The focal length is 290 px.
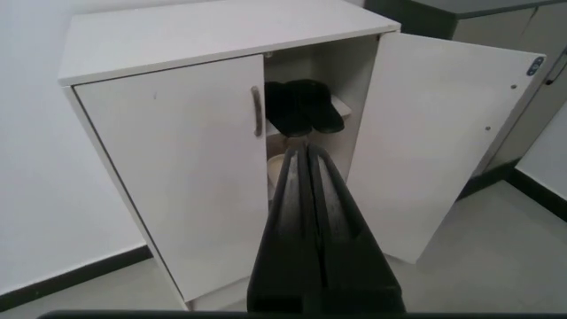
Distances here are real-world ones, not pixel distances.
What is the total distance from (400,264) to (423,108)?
2.147 ft

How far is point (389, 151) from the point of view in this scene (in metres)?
0.632

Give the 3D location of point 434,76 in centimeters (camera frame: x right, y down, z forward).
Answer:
(26.2, -14.9, 50.1)

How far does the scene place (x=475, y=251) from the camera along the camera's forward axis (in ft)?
3.441

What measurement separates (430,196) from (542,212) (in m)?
0.899

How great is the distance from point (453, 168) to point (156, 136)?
562 millimetres

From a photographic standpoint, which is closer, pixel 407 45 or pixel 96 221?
pixel 407 45

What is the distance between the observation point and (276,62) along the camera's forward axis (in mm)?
742

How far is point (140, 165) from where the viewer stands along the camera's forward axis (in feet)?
1.397

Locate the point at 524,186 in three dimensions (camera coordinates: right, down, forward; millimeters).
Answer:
(1061, 103, 1271)

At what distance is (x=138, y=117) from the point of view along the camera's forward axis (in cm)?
38.2

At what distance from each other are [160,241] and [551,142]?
1.402 m

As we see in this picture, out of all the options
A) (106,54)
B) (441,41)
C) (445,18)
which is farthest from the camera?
(445,18)

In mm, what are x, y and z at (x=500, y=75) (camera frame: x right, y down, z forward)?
(347, -139, 461)

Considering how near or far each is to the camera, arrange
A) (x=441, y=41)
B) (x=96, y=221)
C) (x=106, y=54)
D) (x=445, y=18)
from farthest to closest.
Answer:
(x=96, y=221), (x=445, y=18), (x=441, y=41), (x=106, y=54)

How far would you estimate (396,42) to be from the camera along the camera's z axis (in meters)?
0.491

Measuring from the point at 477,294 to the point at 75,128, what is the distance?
123.4 centimetres

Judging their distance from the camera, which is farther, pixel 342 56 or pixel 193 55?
pixel 342 56

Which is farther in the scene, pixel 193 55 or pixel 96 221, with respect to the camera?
pixel 96 221

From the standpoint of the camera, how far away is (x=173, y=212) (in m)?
0.513

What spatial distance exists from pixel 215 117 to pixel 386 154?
0.389 metres

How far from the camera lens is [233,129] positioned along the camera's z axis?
46.3cm

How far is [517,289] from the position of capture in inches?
37.66
